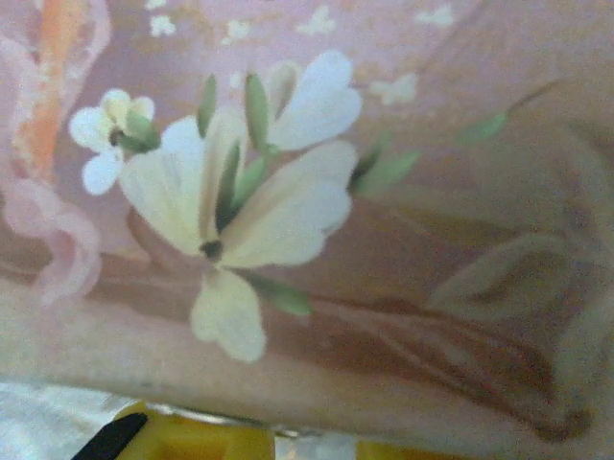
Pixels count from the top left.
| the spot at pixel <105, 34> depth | 2 in |
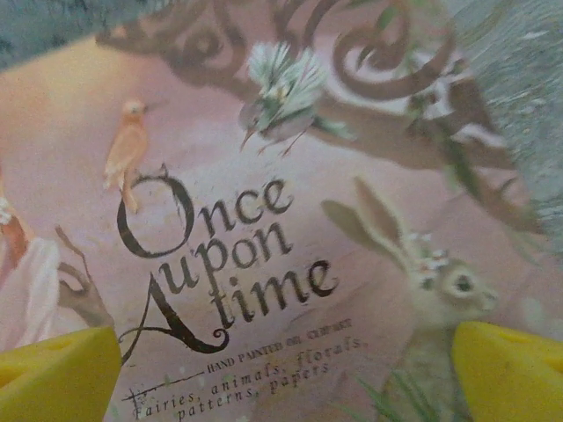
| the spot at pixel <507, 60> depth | 8 in |
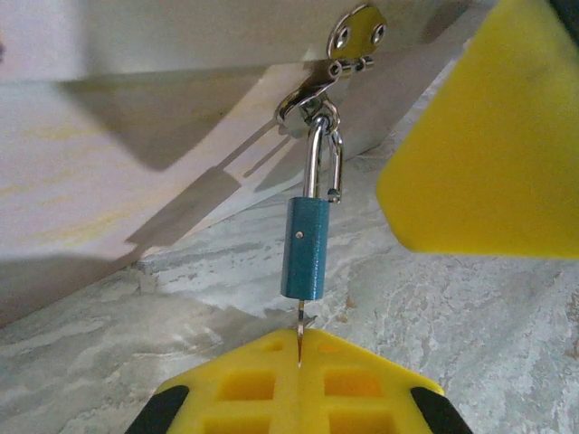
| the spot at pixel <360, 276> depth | 6 in |
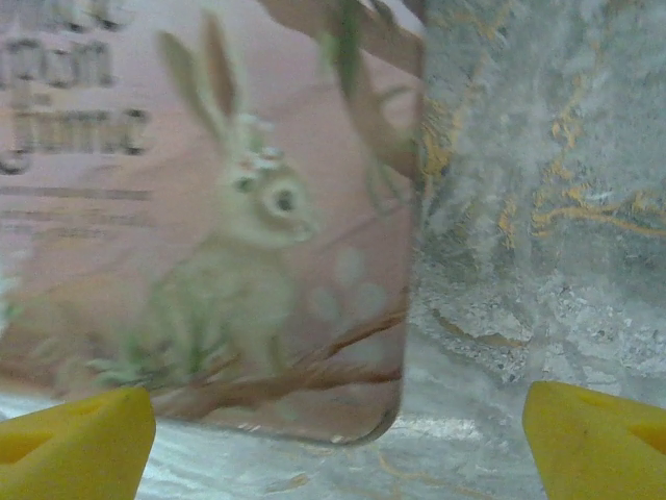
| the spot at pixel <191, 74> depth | 4 in |
